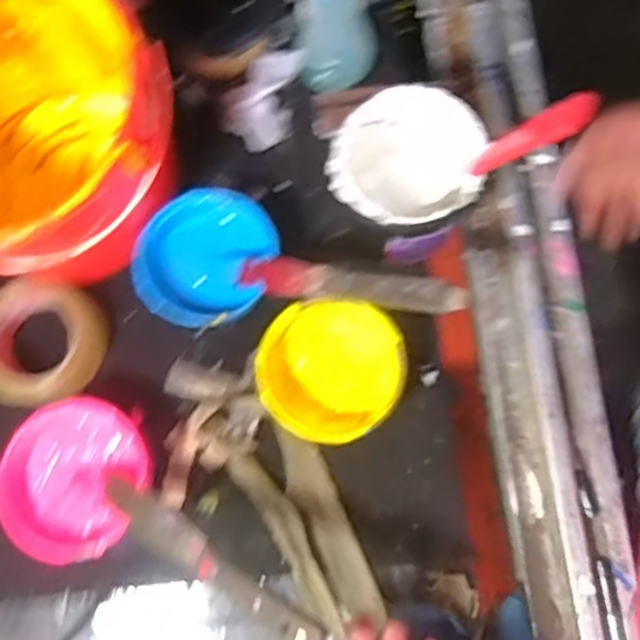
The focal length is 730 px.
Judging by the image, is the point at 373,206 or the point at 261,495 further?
the point at 261,495

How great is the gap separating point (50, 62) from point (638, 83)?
128.3 centimetres

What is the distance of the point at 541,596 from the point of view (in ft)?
2.056

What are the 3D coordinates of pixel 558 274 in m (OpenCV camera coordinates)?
(0.207, -0.041, 0.641)

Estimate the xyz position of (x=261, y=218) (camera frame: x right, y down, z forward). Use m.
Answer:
(-0.052, -0.090, 0.637)

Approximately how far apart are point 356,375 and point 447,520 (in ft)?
0.468

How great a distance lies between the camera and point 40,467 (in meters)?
0.610

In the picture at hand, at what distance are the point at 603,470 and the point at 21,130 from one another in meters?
0.615

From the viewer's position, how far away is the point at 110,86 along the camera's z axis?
27.43 inches

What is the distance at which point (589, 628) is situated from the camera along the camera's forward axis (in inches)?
23.47

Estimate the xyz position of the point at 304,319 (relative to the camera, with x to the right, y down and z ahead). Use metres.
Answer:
(-0.014, -0.002, 0.657)

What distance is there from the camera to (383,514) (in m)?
0.644

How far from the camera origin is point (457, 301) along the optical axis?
51.9 centimetres

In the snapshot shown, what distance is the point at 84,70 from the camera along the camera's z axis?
66.8 cm

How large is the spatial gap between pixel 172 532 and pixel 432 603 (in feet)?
0.717

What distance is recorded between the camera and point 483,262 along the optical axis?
0.683 meters

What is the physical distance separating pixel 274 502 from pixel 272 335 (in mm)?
144

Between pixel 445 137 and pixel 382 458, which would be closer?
pixel 445 137

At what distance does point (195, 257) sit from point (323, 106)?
0.201 metres

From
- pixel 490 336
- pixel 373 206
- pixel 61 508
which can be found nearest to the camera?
pixel 373 206

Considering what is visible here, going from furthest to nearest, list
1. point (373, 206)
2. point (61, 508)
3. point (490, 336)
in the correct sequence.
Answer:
point (490, 336) → point (61, 508) → point (373, 206)

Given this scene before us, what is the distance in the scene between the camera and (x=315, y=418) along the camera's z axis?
25.23 inches

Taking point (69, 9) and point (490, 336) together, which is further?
point (490, 336)
